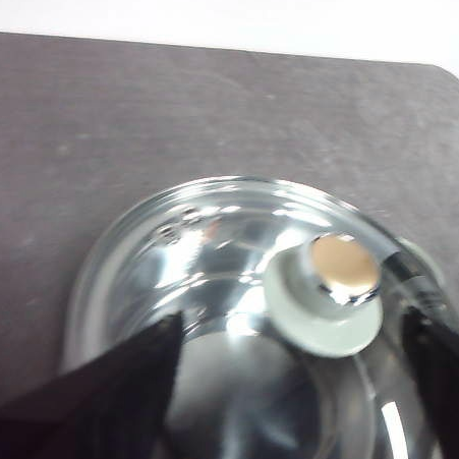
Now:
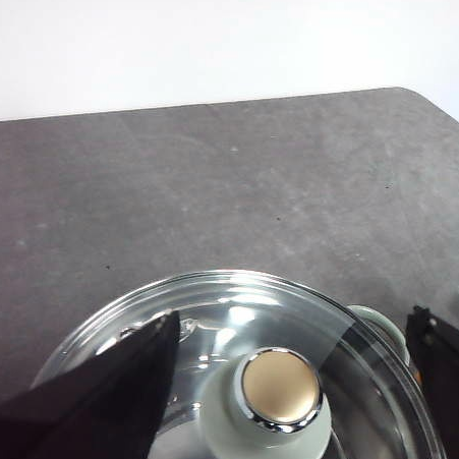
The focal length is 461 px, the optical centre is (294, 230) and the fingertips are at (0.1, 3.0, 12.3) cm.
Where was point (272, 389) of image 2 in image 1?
[338, 264]
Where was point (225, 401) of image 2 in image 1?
[287, 279]
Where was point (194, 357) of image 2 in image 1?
[226, 272]
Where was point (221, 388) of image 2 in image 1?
[283, 266]
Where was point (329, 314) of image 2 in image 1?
[372, 240]
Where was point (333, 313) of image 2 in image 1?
[377, 240]
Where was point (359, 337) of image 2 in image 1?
[401, 266]
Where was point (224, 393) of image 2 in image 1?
[286, 271]
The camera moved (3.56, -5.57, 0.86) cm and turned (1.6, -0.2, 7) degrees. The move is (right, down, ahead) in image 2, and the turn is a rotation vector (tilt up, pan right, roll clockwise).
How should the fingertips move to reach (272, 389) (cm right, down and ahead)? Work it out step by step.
Match in image 1: (338, 264)
Lens distortion: small
Corrected for the turn = (338, 264) rotated by (-1.6, 0.2, -7) degrees = (344, 271)
Shift in y = 271 - 389 = -118 px
Pixels from centre = 271 - 230 = 41 px
Depth = (focal length · move down - pixels from centre · move ahead) / shift = (461 · (-5.57) - 41 · 0.86) / (-118) = (-2567.77 - 35.26) / (-118) = -2603.03 / (-118) = 22.1 cm
Right of the camera = (x - centre x) · depth / focal length = (272 - 294) · 22.1 / 461 = -1.1 cm
Down from the camera = (y - centre y) · depth / focal length = (389 - 230) · 22.1 / 461 = 7.6 cm
Offset = (right, down, depth) - fingertips = (-1.1, 7.6, 22.1) - (0.1, 3.0, 12.3) = (-1.2, 4.6, 9.8) cm
Would closing now pinch that exact spot? no
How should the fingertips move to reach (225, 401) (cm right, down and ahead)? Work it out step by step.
Match in image 1: (287, 279)
Lens distortion: small
Corrected for the turn = (287, 279) rotated by (-1.6, 0.2, -7) degrees = (295, 292)
Shift in y = 292 - 401 = -109 px
Pixels from centre = 292 - 230 = 62 px
Depth = (focal length · move down - pixels from centre · move ahead) / shift = (461 · (-5.57) - 62 · 0.86) / (-109) = (-2567.77 - 53.32) / (-109) = -2621.09 / (-109) = 24.0 cm
Right of the camera = (x - centre x) · depth / focal length = (225 - 294) · 24.0 / 461 = -3.6 cm
Down from the camera = (y - centre y) · depth / focal length = (401 - 230) · 24.0 / 461 = 8.9 cm
Offset = (right, down, depth) - fingertips = (-3.6, 8.9, 24.0) - (0.1, 3.0, 12.3) = (-3.7, 5.9, 11.7) cm
Would closing now pinch that exact spot? no
